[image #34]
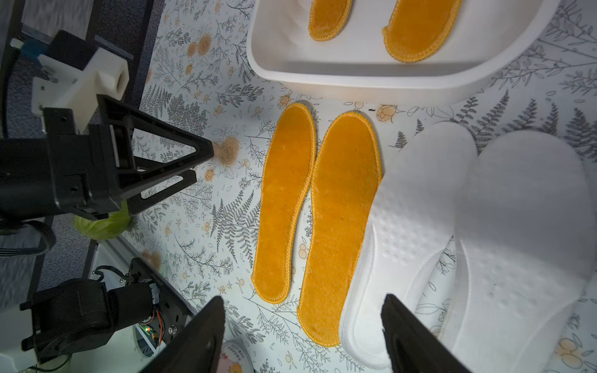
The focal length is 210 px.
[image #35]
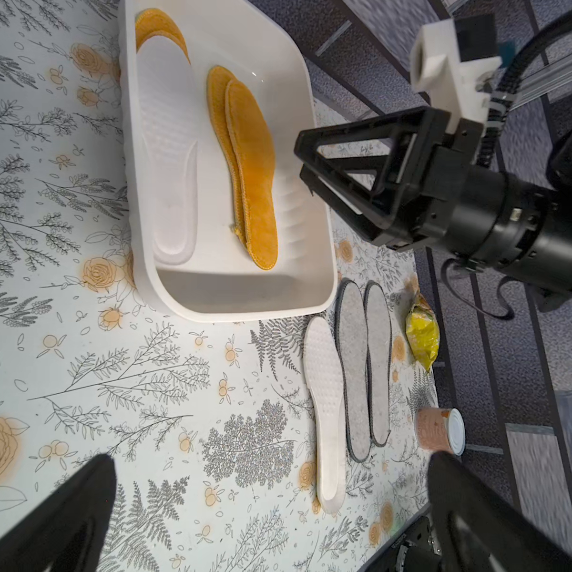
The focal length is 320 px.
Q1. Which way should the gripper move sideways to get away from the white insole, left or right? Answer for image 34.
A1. left

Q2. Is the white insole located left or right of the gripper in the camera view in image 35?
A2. left

